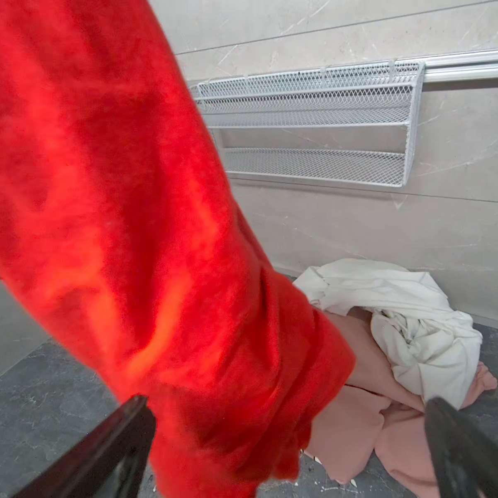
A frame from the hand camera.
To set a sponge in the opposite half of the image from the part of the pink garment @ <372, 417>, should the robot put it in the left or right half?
left
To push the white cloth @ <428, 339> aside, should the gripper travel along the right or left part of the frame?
right
